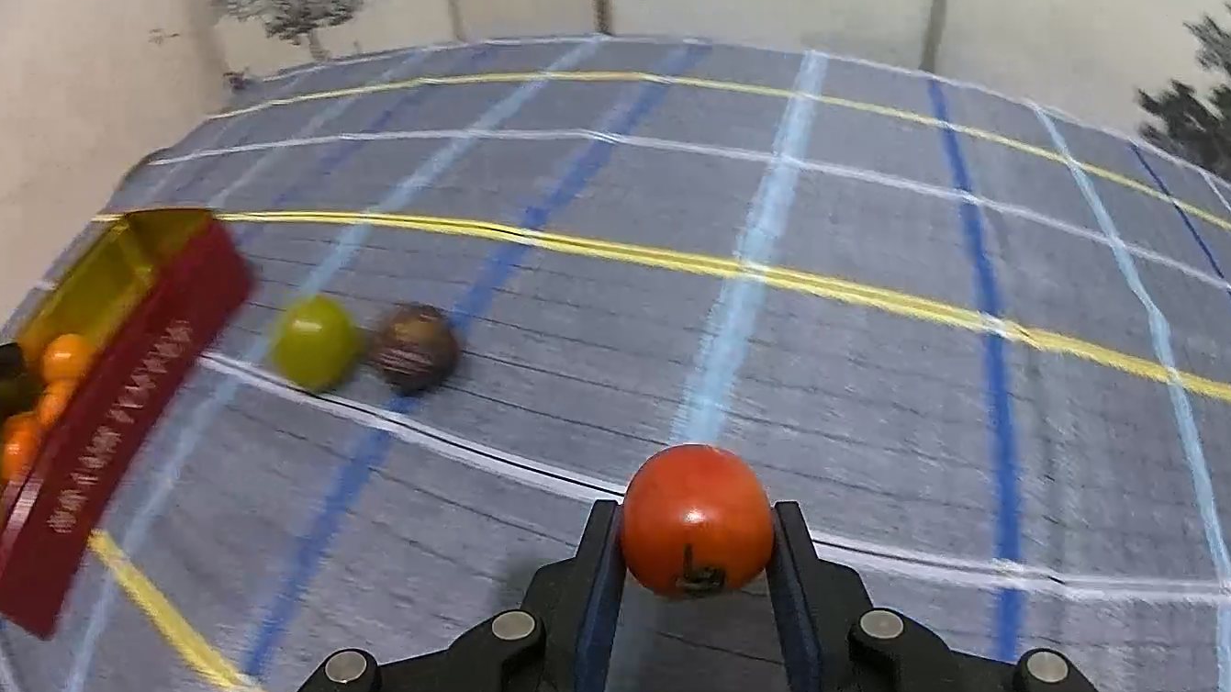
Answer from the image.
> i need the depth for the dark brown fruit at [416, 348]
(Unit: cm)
~17.7 centimetres
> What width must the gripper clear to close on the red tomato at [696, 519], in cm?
~2.9 centimetres
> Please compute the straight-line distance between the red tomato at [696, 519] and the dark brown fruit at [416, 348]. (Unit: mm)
~127 millimetres
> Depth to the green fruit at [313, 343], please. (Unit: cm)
~17.1 centimetres
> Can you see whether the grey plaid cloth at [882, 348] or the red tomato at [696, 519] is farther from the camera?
the grey plaid cloth
